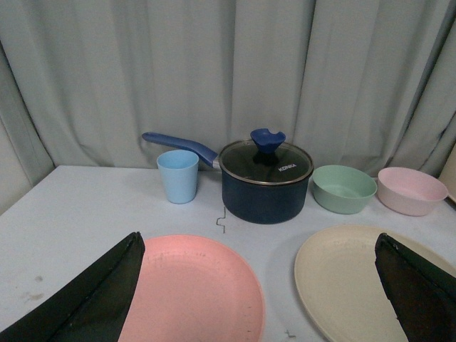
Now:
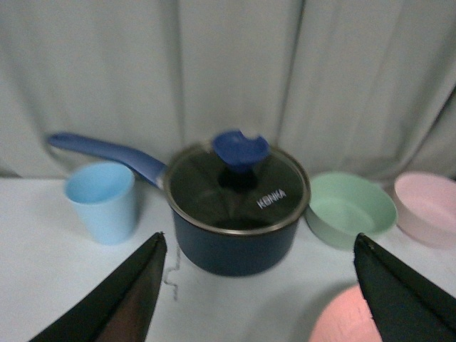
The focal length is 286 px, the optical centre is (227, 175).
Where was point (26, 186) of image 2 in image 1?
[119, 171]
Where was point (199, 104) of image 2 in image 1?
[241, 114]
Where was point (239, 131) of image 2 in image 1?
[267, 129]
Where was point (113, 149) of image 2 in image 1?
[185, 142]
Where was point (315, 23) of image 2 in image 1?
[314, 64]
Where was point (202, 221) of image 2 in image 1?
[244, 178]
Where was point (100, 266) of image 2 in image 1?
[174, 214]
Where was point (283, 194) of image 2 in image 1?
[295, 166]
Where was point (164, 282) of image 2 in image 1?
[216, 224]
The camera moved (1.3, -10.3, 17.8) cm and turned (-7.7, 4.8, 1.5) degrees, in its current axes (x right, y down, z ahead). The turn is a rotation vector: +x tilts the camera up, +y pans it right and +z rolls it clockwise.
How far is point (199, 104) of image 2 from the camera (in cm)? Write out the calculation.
In image 1: (241, 114)
Lens distortion: small
Corrected for the turn = (241, 114) rotated by (7.7, -4.8, -1.5) degrees = (215, 72)
Parallax in y = 72 - 104 = -32 px
Pixels from centre = 72 - 175 = -103 px
Depth = (focal length * move down - pixels from centre * move ahead) / parallax = (286 * (-10.3) - (-103) * 17.8) / (-32) = (-2945.8 - (-1833.4)) / (-32) = -1112.4 / (-32) = 34.8 cm
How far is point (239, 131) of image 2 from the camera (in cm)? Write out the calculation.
In image 1: (267, 129)
Lens distortion: small
Corrected for the turn = (267, 129) rotated by (7.7, -4.8, -1.5) degrees = (242, 88)
Parallax in y = 88 - 131 = -43 px
Pixels from centre = 88 - 175 = -87 px
Depth = (focal length * move down - pixels from centre * move ahead) / parallax = (286 * (-10.3) - (-87) * 17.8) / (-43) = (-2945.8 - (-1548.6)) / (-43) = -1397.2 / (-43) = 32.5 cm
